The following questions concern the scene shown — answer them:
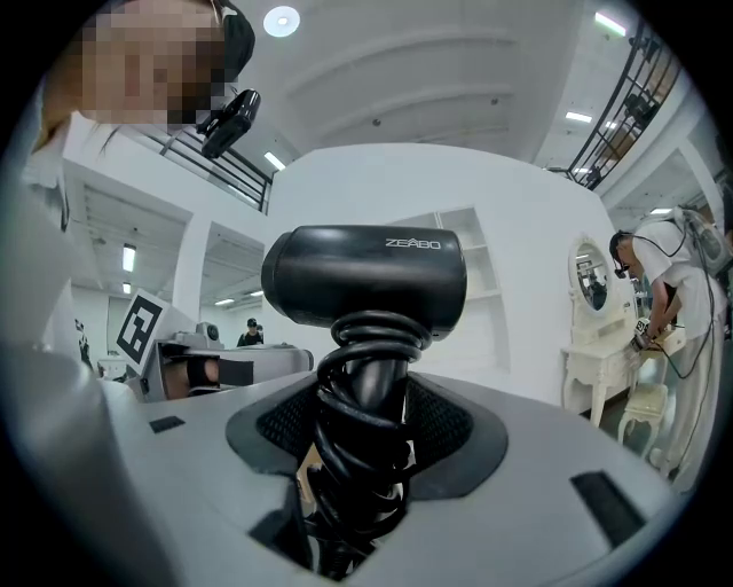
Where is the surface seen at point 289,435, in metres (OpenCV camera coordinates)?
(-0.040, 0.074, 0.069)

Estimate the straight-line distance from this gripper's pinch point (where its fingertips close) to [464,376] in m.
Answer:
1.23

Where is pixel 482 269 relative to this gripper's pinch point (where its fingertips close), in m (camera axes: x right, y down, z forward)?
(0.875, -0.209, 1.045)

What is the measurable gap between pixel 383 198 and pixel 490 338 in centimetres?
155.8

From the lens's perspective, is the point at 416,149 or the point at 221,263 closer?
the point at 416,149

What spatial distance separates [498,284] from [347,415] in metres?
1.22

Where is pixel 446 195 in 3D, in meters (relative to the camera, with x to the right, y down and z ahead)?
(0.727, -0.875, 1.390)

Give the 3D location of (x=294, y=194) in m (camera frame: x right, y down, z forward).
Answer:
(-0.980, -1.313, 2.080)

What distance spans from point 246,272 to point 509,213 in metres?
4.05

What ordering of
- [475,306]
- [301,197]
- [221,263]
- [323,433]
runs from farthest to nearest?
[221,263]
[301,197]
[475,306]
[323,433]

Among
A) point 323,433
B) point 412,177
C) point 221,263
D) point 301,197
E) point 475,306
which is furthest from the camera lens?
point 221,263

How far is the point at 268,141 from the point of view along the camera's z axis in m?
2.43

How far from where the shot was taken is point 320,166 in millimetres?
2026

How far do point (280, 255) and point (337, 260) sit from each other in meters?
0.04

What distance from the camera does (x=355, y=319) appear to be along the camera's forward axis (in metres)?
0.10

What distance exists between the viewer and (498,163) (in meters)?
1.27

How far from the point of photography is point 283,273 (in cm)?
10.6

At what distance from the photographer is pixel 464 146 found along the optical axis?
2.39 m

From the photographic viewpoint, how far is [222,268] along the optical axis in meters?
2.69

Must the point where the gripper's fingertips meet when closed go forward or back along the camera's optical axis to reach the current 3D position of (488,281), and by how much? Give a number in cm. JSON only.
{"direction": "forward", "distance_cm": 97.9}

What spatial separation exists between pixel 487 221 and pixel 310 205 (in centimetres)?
188.2

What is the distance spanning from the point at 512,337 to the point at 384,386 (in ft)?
4.07

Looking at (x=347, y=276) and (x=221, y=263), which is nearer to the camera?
(x=347, y=276)

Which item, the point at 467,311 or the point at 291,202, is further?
the point at 291,202

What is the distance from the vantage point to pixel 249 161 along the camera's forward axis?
81.24 inches

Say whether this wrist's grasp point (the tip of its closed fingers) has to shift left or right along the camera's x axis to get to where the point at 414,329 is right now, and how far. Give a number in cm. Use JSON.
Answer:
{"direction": "right", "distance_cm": 3.5}

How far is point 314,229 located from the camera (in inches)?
4.49
